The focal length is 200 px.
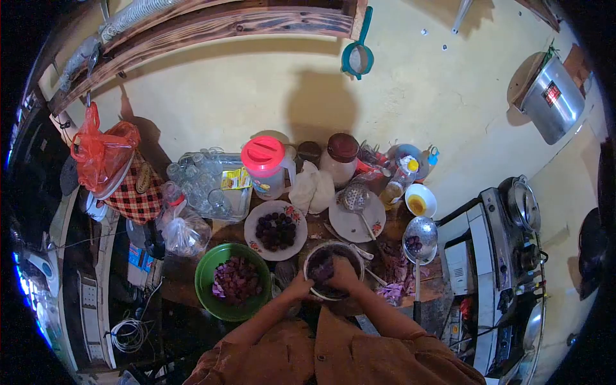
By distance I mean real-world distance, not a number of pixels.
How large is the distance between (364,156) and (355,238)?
0.983ft

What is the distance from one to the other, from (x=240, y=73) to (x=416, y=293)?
0.872 metres

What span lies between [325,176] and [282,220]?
21.2cm

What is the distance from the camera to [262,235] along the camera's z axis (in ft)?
2.112

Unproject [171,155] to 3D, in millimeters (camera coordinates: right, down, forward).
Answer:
(-688, -158, 785)

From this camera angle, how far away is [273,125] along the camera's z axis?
25.59 inches

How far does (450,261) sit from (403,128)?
148.8 cm

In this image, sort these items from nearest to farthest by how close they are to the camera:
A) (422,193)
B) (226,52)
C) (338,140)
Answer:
(226,52)
(338,140)
(422,193)

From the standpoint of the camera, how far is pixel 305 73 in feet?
1.573

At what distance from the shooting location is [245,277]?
0.567 metres

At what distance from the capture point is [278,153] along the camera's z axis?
1.815ft

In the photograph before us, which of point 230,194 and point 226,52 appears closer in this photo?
point 226,52

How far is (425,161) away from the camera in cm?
73.3

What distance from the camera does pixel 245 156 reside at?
1.802 feet

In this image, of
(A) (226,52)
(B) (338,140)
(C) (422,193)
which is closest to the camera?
(A) (226,52)

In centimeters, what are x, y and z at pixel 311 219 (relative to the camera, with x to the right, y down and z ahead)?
(0.0, 11.5, 71.5)

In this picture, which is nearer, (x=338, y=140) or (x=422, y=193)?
(x=338, y=140)

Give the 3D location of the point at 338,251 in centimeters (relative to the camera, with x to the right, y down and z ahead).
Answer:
(7.8, 19.1, 56.8)

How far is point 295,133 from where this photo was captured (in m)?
0.676

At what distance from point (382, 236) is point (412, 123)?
1.414 feet

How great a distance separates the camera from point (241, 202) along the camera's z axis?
72.4 centimetres

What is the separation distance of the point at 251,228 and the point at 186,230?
0.231 m
